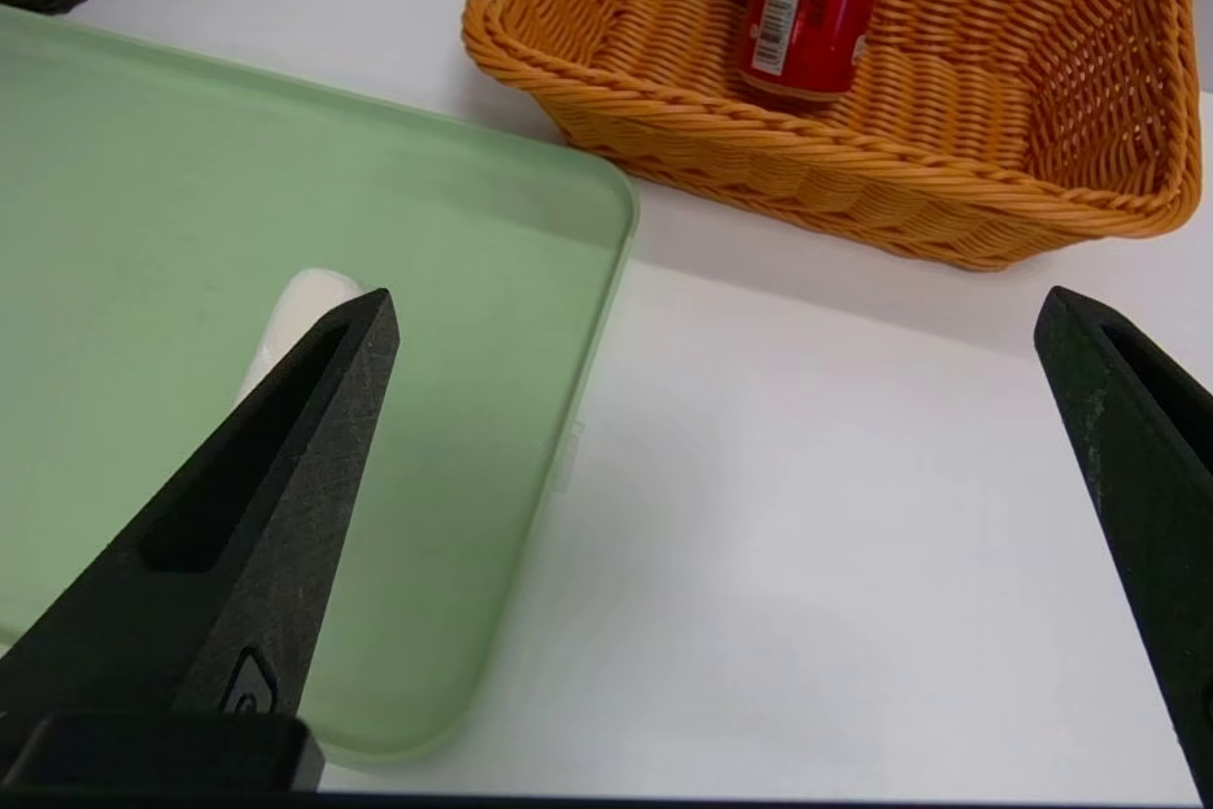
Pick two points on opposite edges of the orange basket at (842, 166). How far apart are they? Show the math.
Real size ≈ 29.0 cm
Opposite edges: (487, 75), (1198, 75)
Size in pixels = 1198 - 487 = 711 px
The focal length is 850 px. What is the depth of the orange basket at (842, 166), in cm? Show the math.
Depth = focal length * real size / size in pixels = 850 * 29.0 / 711 = 34.7 cm
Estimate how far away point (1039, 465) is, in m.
0.355
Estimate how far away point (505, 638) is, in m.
0.304
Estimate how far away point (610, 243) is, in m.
0.389
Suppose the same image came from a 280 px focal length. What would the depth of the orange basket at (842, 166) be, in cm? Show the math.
Depth = focal length * real size / size in pixels = 280 * 29.0 / 711 = 11.4 cm
